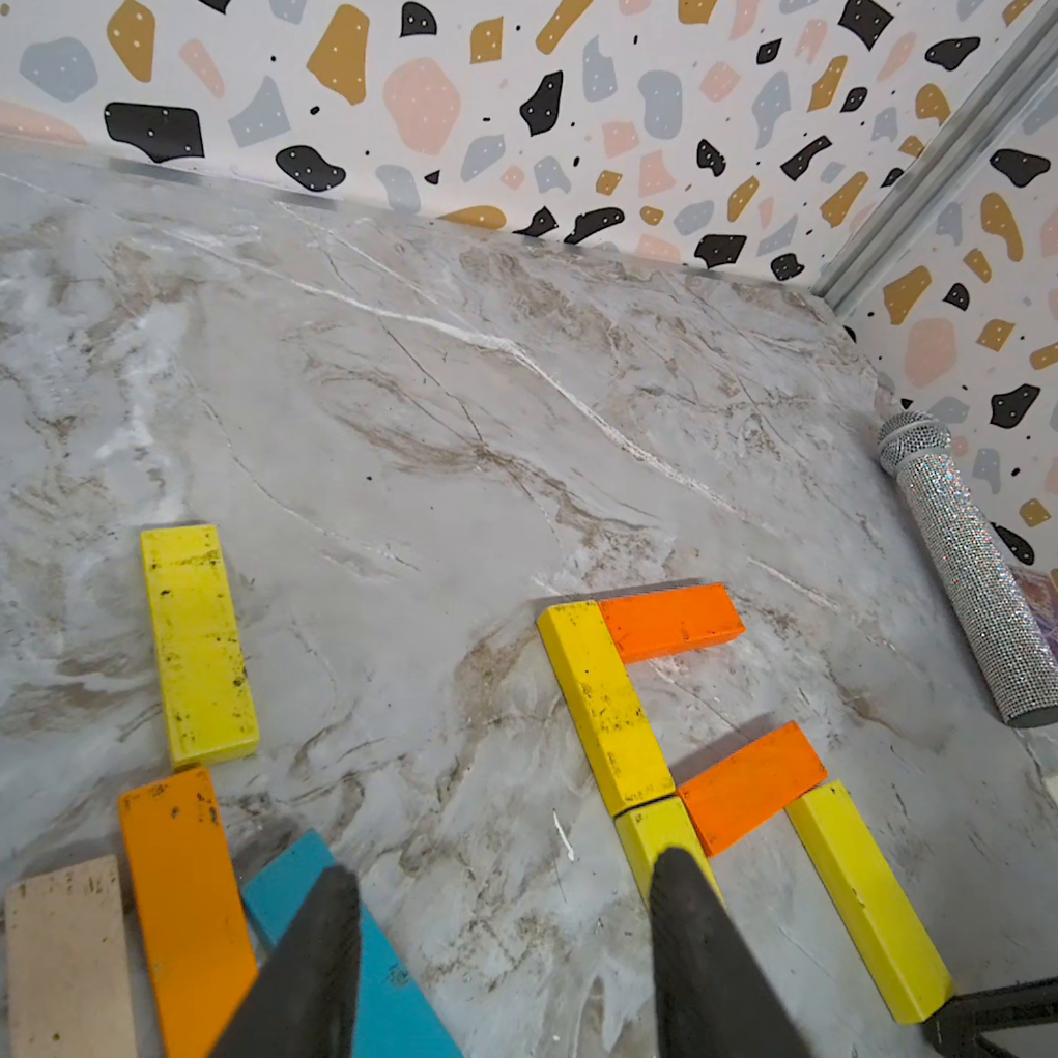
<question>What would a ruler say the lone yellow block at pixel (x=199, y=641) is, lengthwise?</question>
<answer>9.0 cm.</answer>
